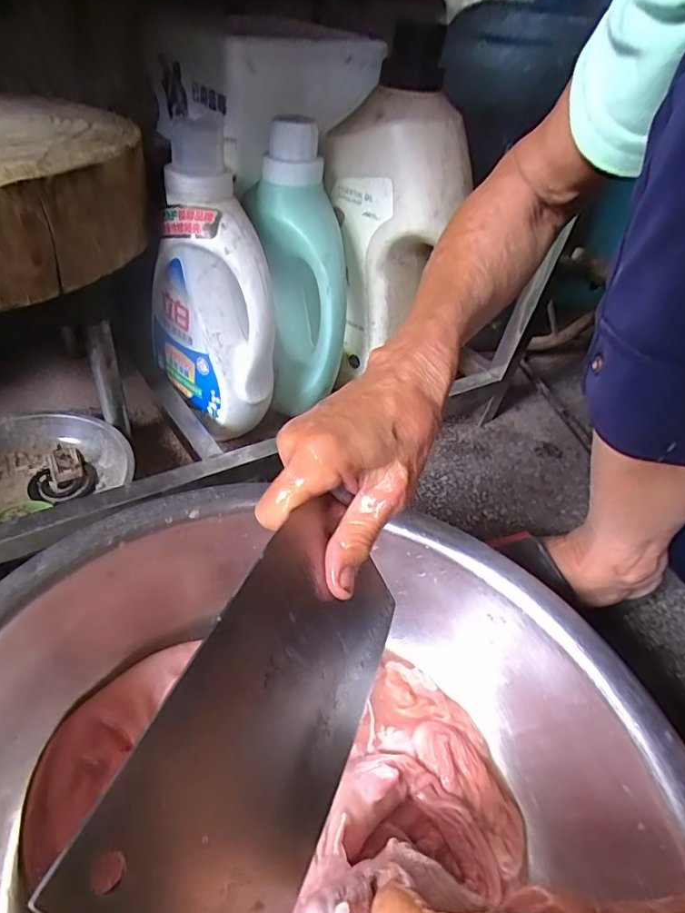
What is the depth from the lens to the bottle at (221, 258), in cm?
51.6
